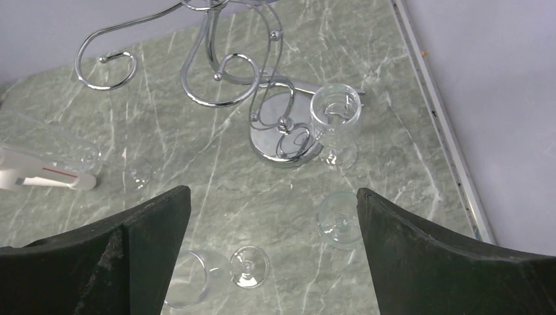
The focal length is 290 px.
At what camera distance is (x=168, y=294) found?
0.490 m

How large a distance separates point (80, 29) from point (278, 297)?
0.707 metres

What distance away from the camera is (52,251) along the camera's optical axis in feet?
0.206

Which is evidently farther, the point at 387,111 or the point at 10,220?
the point at 10,220

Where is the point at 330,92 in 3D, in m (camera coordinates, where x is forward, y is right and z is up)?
(0.349, 0.058, 0.078)

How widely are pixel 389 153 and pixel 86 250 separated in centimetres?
47.6

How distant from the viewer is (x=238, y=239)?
1.620 ft

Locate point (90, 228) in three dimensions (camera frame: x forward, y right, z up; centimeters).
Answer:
(8.9, -6.1, -2.3)

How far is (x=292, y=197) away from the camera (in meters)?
0.496

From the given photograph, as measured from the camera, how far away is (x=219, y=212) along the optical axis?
515 mm

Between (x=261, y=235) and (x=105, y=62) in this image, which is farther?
(x=105, y=62)

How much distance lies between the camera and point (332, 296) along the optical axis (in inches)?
17.20

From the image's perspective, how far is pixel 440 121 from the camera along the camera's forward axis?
48.5cm

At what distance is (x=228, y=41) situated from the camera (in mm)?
632

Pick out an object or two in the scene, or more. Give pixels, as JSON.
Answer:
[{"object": "chrome wire glass rack", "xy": [282, 138]}, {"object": "wine glass", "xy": [335, 117]}]

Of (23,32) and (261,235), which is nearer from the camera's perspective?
(261,235)

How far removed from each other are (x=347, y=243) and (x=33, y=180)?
650 millimetres

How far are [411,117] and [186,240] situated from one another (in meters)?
0.457
